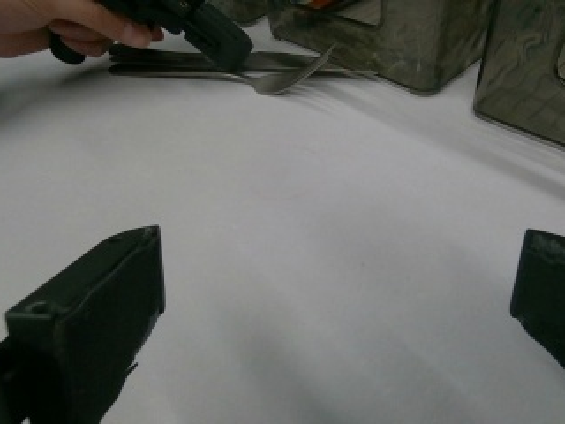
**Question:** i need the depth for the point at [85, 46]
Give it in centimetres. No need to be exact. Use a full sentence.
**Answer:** The point at [85, 46] lies at roughly 28 cm from the camera.

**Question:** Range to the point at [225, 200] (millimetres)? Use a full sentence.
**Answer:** In camera coordinates, the point at [225, 200] has a depth of 189 mm.

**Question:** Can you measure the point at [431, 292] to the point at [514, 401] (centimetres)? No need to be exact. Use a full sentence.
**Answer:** The actual distance between the point at [431, 292] and the point at [514, 401] is close to 4 cm.

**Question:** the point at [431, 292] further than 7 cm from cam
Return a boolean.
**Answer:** True

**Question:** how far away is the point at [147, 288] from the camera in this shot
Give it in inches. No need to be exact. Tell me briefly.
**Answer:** The point at [147, 288] sits 3 in from the camera.

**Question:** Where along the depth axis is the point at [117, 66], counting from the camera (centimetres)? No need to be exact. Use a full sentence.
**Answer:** The z-distance from the camera to the point at [117, 66] is 31 cm.

